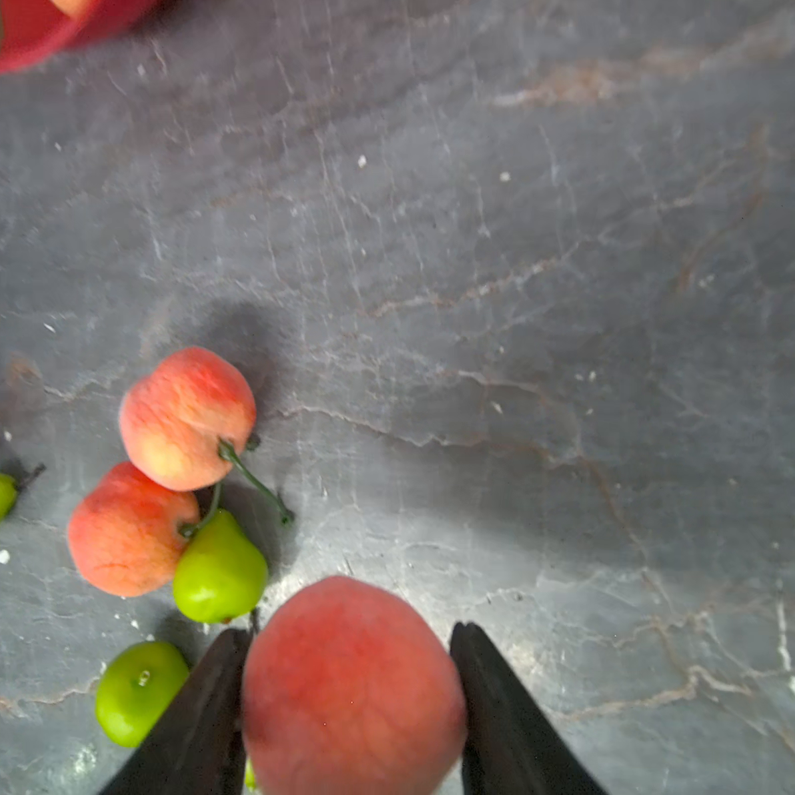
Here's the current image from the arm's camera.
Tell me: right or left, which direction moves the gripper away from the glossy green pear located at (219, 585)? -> right
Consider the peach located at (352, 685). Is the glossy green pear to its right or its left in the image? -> left
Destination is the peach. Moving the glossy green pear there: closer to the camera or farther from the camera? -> closer
